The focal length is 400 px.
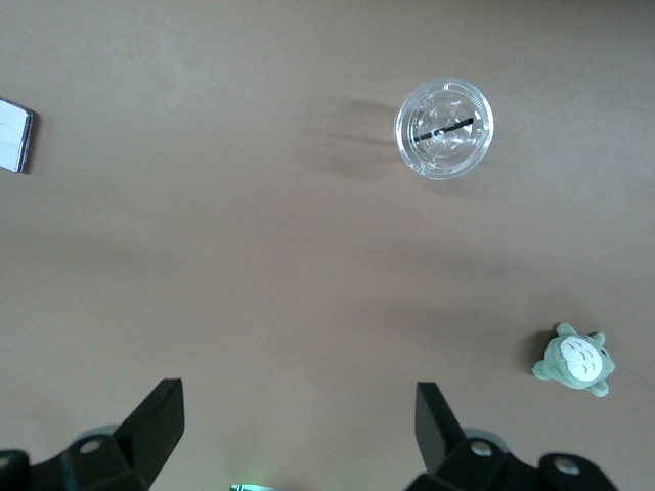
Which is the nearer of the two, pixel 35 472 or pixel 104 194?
pixel 35 472

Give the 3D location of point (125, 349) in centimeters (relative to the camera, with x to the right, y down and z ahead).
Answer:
(-31.8, 15.9, 61.1)

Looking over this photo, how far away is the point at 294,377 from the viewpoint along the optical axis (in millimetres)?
624

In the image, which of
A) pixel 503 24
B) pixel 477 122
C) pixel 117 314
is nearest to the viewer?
pixel 477 122

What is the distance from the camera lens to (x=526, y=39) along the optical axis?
1.661 ft

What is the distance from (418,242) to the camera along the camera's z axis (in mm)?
572

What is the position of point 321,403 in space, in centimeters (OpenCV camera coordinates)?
(-1.3, 25.2, 63.6)

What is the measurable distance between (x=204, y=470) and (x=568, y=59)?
2.725 feet

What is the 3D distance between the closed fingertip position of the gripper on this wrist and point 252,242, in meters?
0.424

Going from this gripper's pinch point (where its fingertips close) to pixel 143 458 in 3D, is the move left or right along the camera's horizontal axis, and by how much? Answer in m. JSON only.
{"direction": "left", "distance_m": 0.045}

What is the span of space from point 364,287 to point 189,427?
0.371 metres

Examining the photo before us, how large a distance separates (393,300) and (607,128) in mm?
376

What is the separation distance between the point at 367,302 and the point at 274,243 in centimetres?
16.3

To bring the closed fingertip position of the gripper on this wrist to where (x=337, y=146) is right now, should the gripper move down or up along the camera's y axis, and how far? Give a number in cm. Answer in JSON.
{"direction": "up", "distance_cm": 19.6}

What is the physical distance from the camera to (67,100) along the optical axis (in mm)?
522

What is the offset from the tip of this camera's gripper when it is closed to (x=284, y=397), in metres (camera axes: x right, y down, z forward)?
(-0.063, 0.181, 0.468)

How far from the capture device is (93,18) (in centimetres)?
49.8

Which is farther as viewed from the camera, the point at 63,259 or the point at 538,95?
the point at 63,259

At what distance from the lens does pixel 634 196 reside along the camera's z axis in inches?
21.91

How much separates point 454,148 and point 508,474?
412mm

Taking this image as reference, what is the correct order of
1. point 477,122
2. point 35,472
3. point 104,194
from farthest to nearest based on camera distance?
point 104,194 → point 477,122 → point 35,472

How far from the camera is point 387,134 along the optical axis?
0.535 m

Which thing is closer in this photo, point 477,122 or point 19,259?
point 477,122

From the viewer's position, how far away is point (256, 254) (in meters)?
0.574

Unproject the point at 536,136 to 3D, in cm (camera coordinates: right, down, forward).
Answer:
(28.2, -15.1, 53.6)

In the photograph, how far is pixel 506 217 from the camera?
56.3 centimetres

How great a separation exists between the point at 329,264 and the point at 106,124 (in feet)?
1.175
